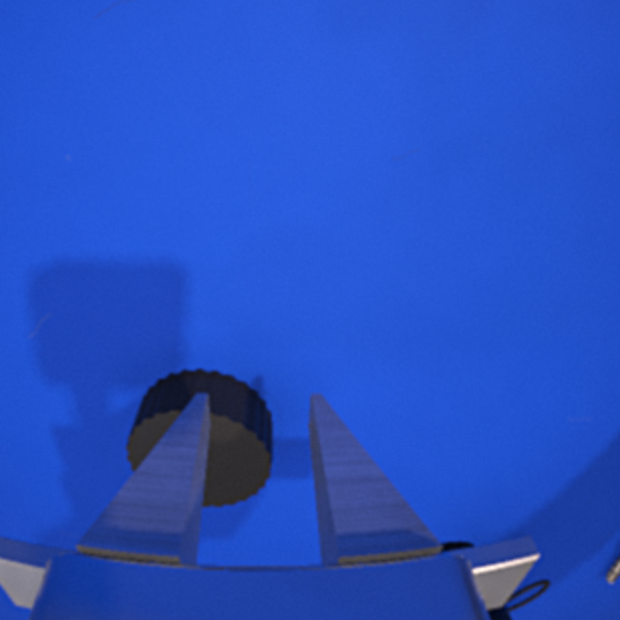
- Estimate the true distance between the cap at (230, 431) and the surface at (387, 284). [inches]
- 3.1 inches
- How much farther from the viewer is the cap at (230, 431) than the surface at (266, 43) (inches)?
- 1.6 inches
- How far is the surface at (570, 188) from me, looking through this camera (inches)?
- 6.4 inches
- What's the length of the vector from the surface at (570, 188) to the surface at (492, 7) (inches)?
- 2.9 inches
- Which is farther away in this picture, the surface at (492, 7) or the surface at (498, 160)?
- the surface at (498, 160)
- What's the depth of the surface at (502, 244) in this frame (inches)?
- 6.8 inches
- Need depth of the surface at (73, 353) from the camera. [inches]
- 7.2 inches
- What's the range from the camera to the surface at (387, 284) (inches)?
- 6.9 inches
